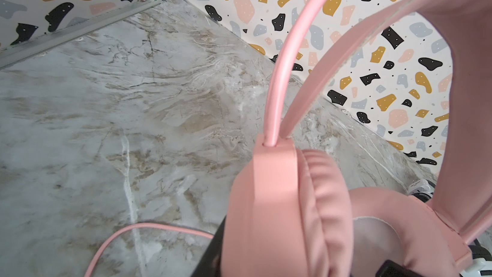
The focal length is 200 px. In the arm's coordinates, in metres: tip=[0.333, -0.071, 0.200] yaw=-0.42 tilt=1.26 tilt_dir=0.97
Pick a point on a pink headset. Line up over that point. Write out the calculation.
Pink headset: pixel (303, 230)
Where the gripper would land: (184, 276)
Error right in the picture ≈ -0.006 m, after correcting for the viewing angle (in raw pixels, the point is right of the landing spot)
Error up in the picture ≈ -0.008 m, after correcting for the viewing angle (in raw pixels, the point is above the landing spot)
Picture right, in the arm's axes = (cos(yaw), sin(yaw)) = (cos(-0.42), sin(-0.42)) = (0.913, -0.408)
Picture up, in the arm's axes = (-sin(yaw), cos(yaw)) = (0.408, 0.913)
Move = error right × picture right + error up × picture up = -0.006 × (0.913, -0.408) + (-0.008) × (0.408, 0.913) = (-0.009, -0.005) m
Target = tip + move = (0.333, -0.071) + (-0.009, -0.005) = (0.324, -0.076) m
Distance to move = √((-0.009)² + (-0.005)²) = 0.010 m
Lined up to begin with (within 0.02 m)? 0.010 < 0.02, so yes
